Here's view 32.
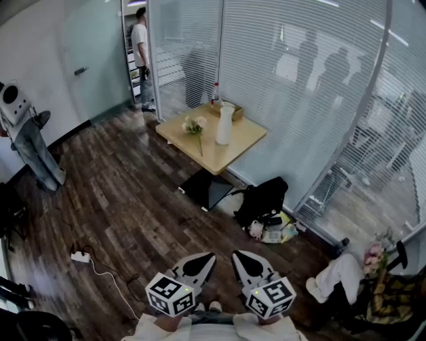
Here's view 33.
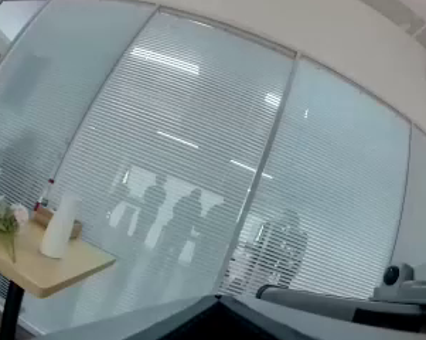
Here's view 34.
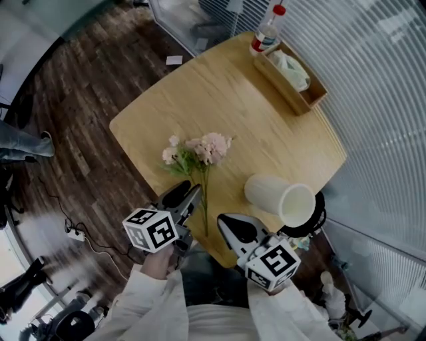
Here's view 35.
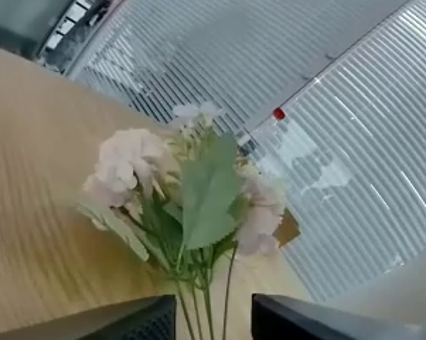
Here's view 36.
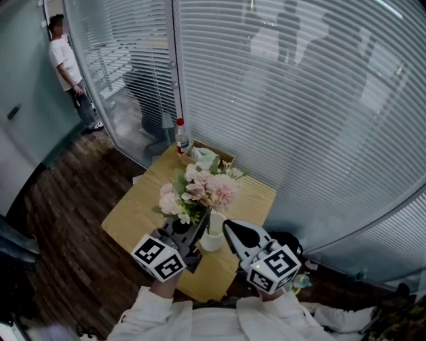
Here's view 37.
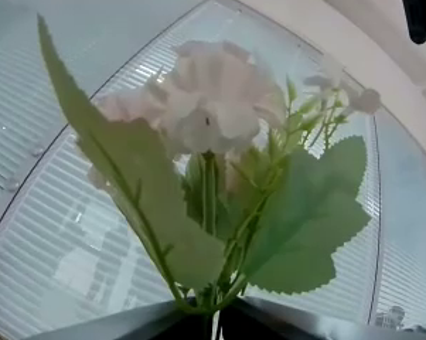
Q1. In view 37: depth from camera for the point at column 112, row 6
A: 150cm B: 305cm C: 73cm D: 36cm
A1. C: 73cm

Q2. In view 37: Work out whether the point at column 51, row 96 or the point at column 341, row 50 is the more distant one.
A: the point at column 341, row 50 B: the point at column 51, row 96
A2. A: the point at column 341, row 50

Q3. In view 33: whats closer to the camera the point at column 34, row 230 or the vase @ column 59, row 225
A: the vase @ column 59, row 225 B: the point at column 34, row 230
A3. A: the vase @ column 59, row 225

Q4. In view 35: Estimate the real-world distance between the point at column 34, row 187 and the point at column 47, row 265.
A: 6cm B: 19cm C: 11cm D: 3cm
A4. A: 6cm

